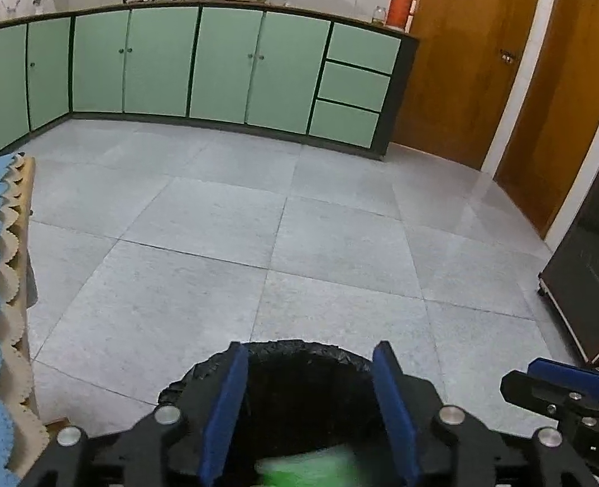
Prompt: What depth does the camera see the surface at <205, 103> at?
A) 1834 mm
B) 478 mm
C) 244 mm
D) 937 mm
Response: A

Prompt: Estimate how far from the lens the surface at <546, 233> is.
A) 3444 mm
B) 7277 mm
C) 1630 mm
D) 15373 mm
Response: C

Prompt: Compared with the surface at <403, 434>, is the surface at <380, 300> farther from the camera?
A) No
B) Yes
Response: B

